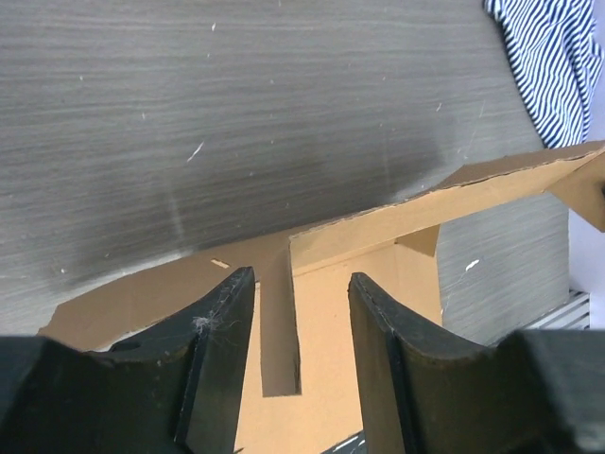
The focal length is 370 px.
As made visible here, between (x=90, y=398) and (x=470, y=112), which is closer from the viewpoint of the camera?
(x=90, y=398)

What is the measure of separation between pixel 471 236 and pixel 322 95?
0.325 m

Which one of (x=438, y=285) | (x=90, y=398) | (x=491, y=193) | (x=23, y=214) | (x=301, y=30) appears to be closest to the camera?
(x=90, y=398)

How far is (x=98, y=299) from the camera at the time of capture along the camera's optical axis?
28.2 centimetres

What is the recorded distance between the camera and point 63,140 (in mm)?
312

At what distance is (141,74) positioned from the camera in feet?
1.097

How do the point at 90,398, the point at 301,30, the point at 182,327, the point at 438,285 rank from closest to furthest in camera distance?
1. the point at 90,398
2. the point at 182,327
3. the point at 301,30
4. the point at 438,285

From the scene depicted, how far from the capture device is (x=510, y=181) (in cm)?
24.0

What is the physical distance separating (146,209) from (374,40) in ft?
1.095

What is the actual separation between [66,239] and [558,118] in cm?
72.6

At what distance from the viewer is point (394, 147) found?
481mm

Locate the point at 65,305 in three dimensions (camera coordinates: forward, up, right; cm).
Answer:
(29.1, -6.1, -18.9)

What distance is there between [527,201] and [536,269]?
5.10 inches

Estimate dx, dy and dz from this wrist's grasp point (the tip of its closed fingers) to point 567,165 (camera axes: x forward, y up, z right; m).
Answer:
(0.105, 0.060, 0.186)

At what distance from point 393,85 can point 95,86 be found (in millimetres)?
339

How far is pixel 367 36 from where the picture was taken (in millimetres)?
445

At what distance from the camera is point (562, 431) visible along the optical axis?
0.102 feet

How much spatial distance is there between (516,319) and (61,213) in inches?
27.58

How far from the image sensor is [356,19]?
1.428 feet

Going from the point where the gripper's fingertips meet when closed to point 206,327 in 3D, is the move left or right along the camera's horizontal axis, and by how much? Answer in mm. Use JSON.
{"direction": "left", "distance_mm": 20}

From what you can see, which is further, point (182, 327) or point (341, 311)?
point (341, 311)

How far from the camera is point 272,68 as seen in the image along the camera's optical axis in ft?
1.289

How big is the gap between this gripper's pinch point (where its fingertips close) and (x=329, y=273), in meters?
0.303

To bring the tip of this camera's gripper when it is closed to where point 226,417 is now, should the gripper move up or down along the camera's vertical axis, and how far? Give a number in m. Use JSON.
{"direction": "down", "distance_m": 0.034}

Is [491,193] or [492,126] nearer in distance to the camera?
[491,193]

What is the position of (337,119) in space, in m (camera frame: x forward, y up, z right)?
(0.437, 0.129, 0.041)

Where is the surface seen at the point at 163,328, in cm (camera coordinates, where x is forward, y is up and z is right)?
(8.6, -2.3, -3.3)
